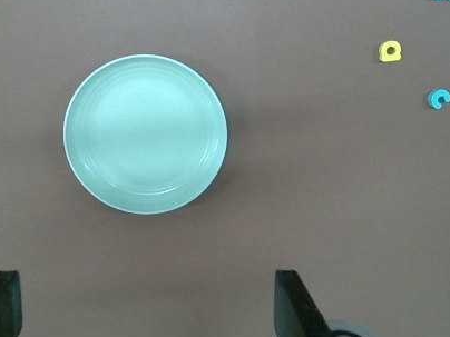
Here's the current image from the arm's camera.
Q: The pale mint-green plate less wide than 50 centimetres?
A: yes
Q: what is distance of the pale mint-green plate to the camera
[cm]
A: 54 centimetres
